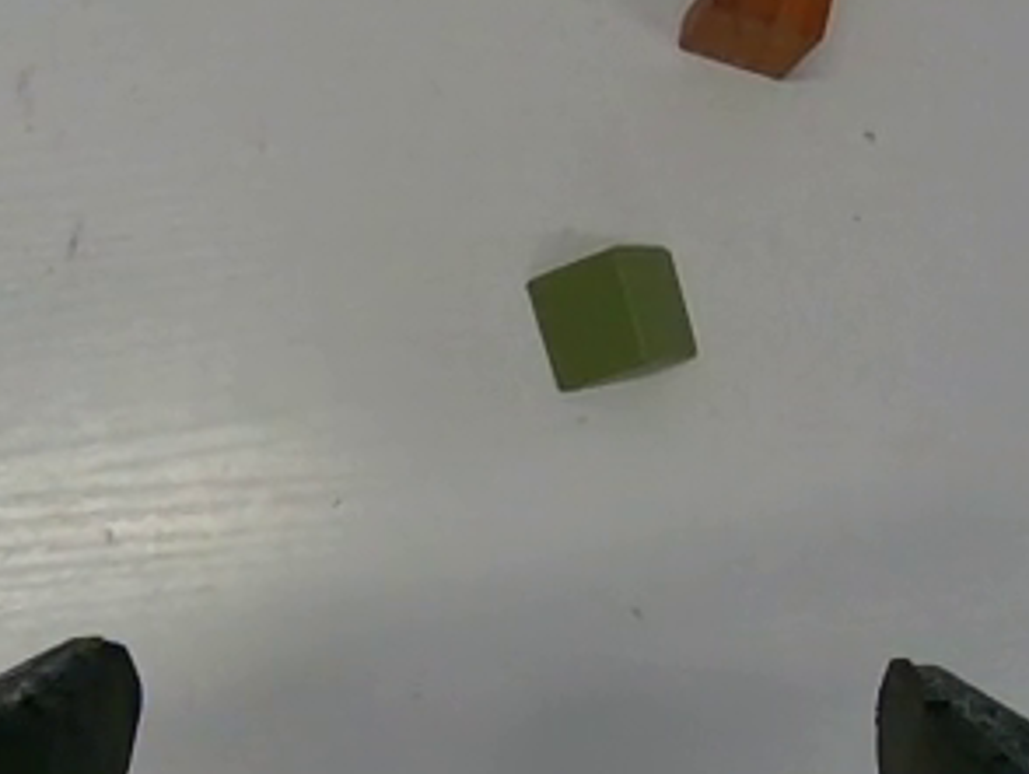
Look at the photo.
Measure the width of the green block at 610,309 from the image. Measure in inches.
1.4 in
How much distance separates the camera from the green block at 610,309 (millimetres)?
335 mm
